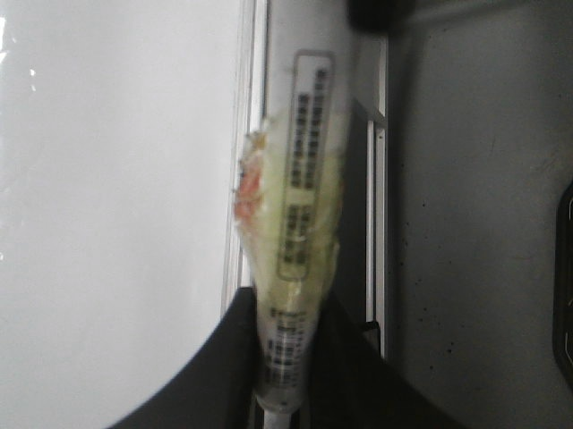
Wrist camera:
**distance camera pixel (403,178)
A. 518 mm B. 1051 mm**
B.

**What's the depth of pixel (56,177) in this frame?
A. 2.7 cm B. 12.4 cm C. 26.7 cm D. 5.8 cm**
C.

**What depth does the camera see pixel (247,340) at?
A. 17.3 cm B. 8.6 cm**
B.

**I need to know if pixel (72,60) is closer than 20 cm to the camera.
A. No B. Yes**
A.

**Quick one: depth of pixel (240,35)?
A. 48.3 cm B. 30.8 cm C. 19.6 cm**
B.

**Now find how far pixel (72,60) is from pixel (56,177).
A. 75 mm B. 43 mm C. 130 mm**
A.

